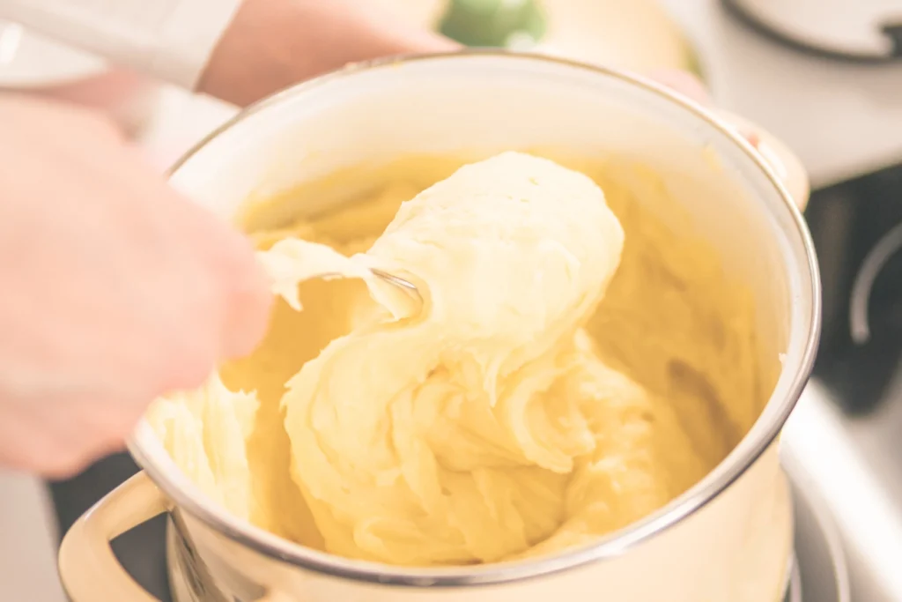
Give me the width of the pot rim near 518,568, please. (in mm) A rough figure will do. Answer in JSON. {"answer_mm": 171}
